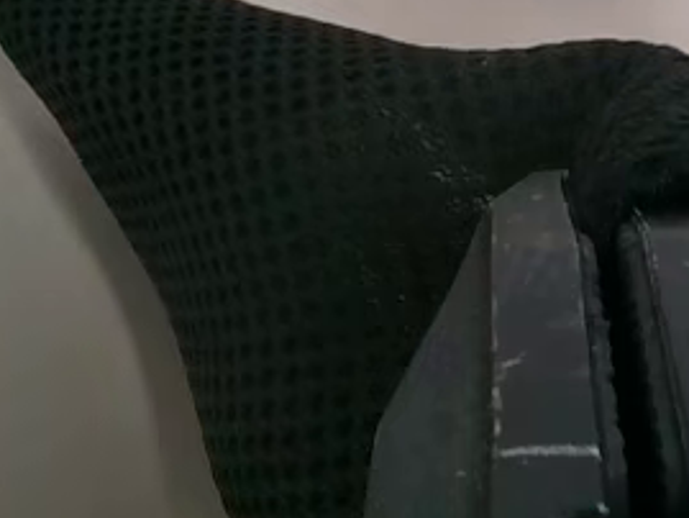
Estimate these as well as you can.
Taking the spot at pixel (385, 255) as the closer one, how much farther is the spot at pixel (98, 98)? 3.5 centimetres
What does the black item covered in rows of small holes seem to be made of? It seems to be made of woven or knitted mesh fabric.
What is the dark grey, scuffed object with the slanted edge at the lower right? It looks like one of the gripper's own jaws.
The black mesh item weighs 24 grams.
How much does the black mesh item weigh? 24 grams
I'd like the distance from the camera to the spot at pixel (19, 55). 17.3 centimetres
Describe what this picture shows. A close-up of black mesh material next to the scuffed dark jaws of a gripper, with a plain pale surface behind.
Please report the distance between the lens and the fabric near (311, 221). 13.0 centimetres
